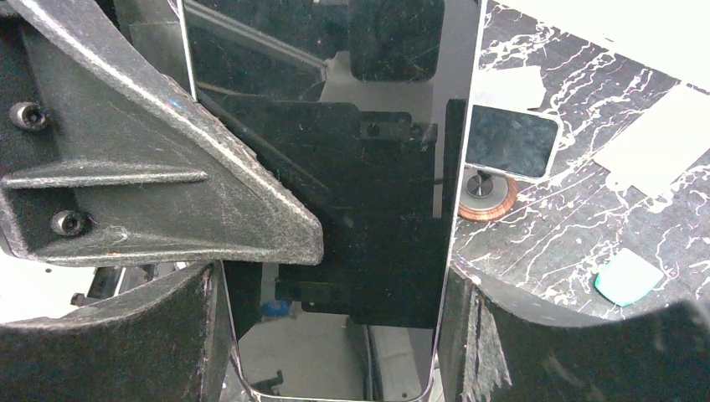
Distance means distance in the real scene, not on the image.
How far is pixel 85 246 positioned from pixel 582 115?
23.02 inches

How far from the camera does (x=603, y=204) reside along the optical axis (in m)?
0.44

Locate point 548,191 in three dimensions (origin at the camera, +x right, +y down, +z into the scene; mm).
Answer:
(250, -17, 467)

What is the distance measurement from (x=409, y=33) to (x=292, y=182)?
0.152 ft

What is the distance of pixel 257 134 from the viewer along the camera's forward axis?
9.3cm

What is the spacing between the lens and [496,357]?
0.07 metres

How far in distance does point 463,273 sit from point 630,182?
46.3cm

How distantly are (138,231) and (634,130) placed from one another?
0.58 metres

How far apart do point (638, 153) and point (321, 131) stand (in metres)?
0.52

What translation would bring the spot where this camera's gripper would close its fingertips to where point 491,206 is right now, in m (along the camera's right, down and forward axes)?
(0.182, -0.015, 0.316)

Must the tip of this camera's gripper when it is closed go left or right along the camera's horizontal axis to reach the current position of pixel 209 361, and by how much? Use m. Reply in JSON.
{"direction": "left", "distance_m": 0.035}

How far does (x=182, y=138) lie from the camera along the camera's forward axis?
8.9 cm

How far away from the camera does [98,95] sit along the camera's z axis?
0.289 ft

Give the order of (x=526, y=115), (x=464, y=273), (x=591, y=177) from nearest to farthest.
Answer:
(x=464, y=273) < (x=526, y=115) < (x=591, y=177)

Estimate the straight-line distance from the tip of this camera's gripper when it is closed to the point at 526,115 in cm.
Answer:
33.9

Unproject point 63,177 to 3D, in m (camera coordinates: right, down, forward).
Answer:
(-0.073, -0.007, 0.090)

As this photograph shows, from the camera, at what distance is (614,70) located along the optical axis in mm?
533

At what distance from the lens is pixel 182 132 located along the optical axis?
0.09 metres

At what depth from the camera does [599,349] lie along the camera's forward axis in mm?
47

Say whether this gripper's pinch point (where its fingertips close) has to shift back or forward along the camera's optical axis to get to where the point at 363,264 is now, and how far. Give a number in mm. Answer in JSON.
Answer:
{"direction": "back", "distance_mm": 44}

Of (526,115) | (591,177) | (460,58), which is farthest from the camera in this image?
(591,177)

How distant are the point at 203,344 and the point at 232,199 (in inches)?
1.69

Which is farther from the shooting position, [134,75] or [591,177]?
[591,177]

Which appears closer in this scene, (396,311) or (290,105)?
(290,105)

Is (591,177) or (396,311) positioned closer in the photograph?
(396,311)

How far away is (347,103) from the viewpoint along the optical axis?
87 mm

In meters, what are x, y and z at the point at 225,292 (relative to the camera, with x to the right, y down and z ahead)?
(-0.042, 0.029, 0.118)
